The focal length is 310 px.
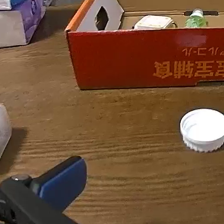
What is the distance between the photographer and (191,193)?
218mm

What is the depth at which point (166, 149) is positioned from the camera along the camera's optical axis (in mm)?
258

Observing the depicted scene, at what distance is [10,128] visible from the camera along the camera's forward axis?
0.29m

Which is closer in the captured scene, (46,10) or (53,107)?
(53,107)

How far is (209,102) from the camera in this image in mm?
299

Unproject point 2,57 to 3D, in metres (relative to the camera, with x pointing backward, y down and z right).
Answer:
(-0.443, -0.077, -0.168)

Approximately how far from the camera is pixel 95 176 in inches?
9.70

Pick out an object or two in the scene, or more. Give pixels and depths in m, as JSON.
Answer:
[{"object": "white cap", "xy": [204, 130], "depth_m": 0.247}, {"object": "open red cardboard box", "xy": [214, 59], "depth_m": 0.296}]

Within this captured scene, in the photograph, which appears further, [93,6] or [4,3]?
[4,3]

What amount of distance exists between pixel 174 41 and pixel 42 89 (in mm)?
164

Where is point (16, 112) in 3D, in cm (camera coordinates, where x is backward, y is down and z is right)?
(-32.9, 0.2, -10.6)

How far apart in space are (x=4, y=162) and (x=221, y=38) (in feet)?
0.78

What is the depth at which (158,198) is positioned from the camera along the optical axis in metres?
0.22

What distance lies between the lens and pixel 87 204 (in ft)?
0.74

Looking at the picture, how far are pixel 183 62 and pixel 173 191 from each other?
140 millimetres

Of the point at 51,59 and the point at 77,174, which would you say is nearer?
the point at 77,174

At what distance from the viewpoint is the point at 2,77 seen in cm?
39.6
